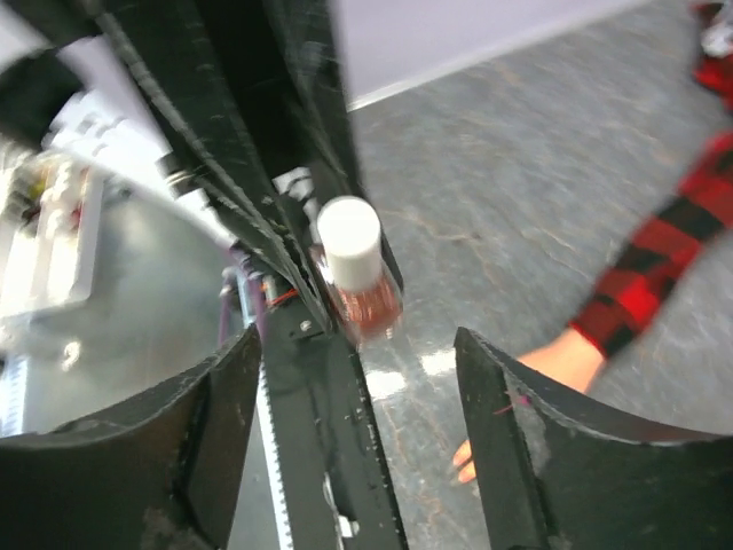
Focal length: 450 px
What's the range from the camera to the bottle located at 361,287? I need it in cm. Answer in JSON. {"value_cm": 13.7}
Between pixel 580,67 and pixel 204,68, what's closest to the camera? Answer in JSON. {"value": "pixel 204,68"}
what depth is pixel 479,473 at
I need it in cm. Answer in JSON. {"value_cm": 12.1}
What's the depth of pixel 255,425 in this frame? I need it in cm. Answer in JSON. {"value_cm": 53.8}
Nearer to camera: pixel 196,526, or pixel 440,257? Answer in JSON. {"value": "pixel 196,526"}
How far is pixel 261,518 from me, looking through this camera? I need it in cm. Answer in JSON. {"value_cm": 49.3}
